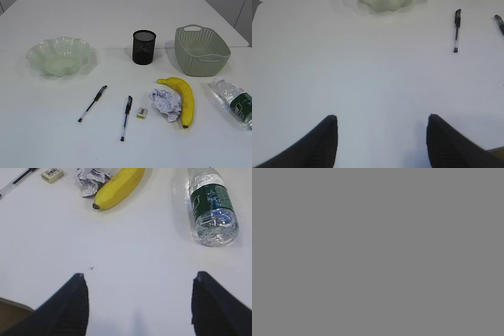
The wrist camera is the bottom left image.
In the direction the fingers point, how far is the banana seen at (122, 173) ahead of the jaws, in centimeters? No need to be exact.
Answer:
34 cm
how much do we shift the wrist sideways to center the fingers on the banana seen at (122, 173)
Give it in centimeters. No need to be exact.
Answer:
2 cm to the left
